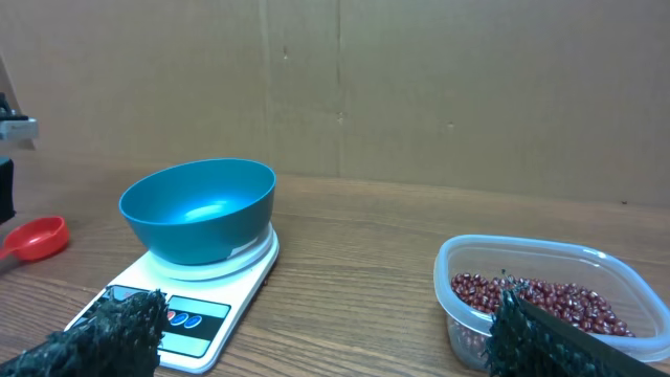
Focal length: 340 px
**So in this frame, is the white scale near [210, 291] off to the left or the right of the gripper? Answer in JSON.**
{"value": "left"}

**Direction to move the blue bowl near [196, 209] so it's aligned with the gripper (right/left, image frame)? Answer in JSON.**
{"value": "right"}

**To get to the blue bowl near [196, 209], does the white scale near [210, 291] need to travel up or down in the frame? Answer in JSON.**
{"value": "up"}

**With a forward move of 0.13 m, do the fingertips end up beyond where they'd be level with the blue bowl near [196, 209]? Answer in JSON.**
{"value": false}

